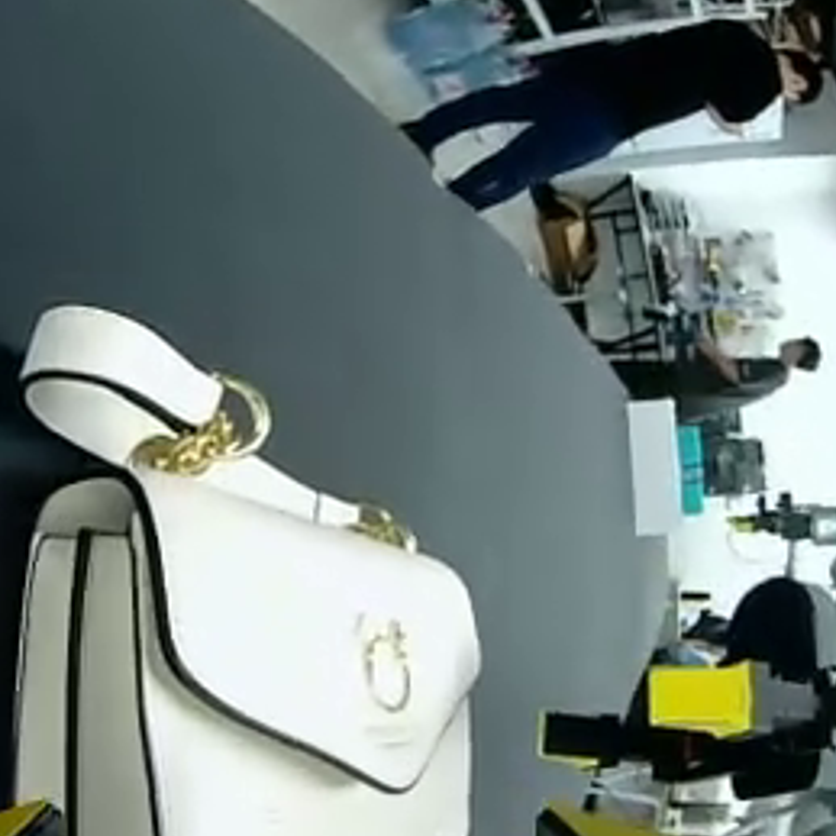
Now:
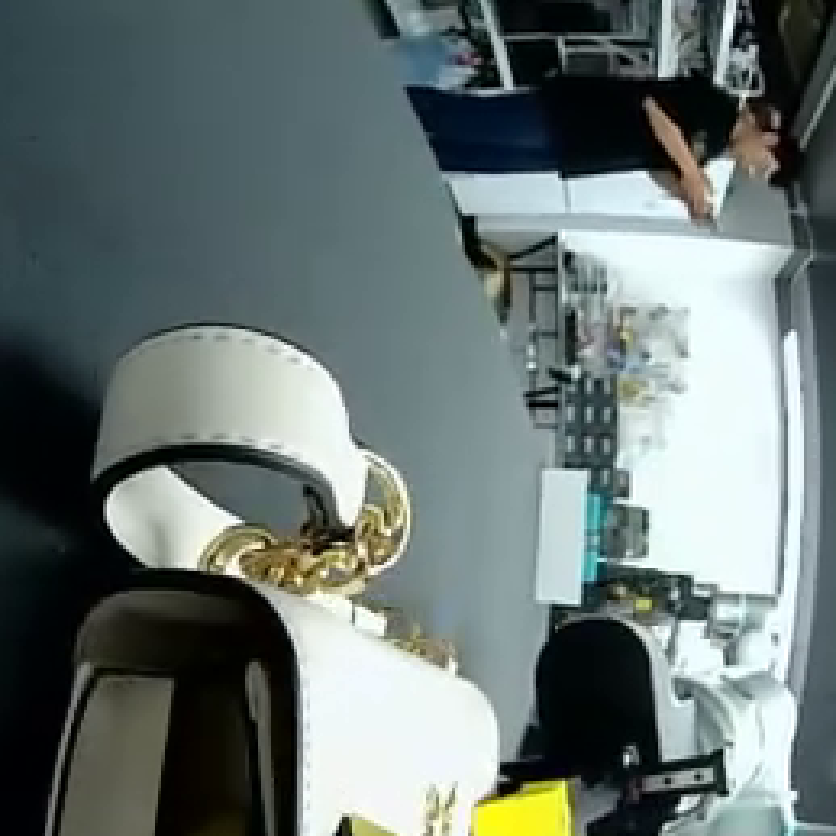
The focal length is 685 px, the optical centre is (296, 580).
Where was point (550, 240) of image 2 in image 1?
[624, 181]
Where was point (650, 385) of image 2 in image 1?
[746, 314]
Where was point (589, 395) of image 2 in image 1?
[687, 332]
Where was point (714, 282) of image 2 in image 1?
[792, 201]
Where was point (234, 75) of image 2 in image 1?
[127, 108]
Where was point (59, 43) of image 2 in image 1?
out of view
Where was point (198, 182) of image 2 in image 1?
[104, 192]
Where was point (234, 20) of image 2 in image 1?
[121, 68]
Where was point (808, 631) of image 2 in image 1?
out of view
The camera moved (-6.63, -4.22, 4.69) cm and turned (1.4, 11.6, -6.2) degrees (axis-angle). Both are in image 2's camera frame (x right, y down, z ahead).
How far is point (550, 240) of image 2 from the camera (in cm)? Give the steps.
Match in image 1: (624, 181)
Lens distortion: too large to triangulate
Depth: about 467.4 cm
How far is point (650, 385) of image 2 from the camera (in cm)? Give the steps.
Match in image 1: (746, 314)
Lens distortion: too large to triangulate
Depth: about 485.1 cm
